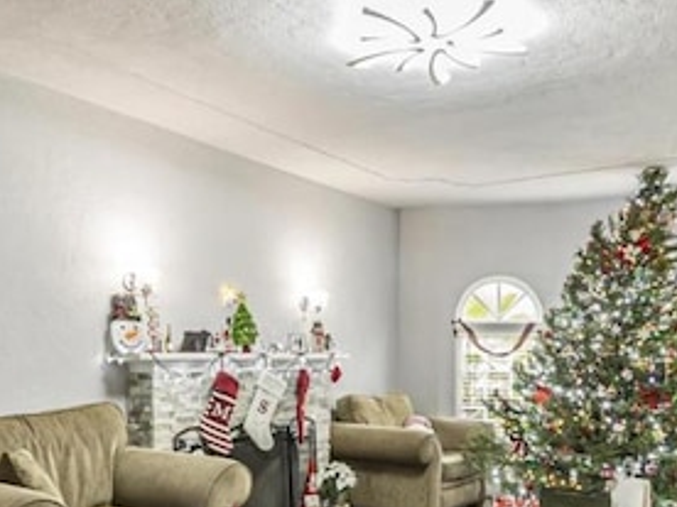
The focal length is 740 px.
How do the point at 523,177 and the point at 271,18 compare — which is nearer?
the point at 271,18

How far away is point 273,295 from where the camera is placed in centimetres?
538

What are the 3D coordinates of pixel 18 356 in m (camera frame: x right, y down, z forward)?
(-1.56, 0.51, 3.64)

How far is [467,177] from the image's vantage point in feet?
18.5

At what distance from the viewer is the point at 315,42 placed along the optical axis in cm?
328

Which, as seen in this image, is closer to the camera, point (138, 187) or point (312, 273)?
point (138, 187)

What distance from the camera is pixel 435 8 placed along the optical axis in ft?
9.61

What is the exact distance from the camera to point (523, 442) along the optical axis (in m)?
4.77

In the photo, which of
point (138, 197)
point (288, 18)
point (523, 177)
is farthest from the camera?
point (523, 177)

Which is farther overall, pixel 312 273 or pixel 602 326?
pixel 312 273

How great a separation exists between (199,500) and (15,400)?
3.52 feet

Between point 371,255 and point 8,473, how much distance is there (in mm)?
4045

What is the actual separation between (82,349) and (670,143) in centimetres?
369

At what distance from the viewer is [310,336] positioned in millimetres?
5685

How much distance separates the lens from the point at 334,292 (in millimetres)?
6073

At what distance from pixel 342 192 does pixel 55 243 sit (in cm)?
283

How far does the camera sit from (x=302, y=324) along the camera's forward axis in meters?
5.65

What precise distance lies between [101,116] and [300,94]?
3.69 ft

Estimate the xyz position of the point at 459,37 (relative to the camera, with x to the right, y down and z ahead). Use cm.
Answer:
(51, -88, 318)

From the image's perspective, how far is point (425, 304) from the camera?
6810 millimetres

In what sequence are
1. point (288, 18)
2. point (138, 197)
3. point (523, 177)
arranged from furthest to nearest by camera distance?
point (523, 177), point (138, 197), point (288, 18)

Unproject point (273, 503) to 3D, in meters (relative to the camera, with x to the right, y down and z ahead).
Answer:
(-0.43, 1.65, 4.74)

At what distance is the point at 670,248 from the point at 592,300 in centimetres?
60
